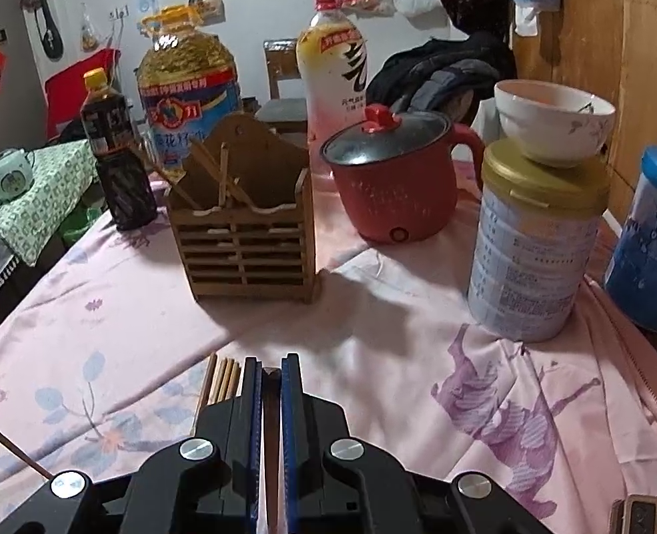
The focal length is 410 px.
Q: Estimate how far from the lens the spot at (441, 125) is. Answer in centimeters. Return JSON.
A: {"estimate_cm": 47.4}
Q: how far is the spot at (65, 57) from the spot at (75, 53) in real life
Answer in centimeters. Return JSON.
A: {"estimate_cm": 9.6}
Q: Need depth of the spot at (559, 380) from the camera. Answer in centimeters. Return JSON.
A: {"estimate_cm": 33.7}
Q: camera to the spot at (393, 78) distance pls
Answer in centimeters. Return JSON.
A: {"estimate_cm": 105.2}
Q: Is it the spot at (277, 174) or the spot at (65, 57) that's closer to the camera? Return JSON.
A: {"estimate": "spot at (277, 174)"}
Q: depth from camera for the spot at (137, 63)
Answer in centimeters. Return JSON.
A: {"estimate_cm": 242.7}
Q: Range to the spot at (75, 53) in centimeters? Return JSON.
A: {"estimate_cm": 235.8}
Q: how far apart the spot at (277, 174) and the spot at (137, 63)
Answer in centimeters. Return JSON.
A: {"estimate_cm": 272.8}
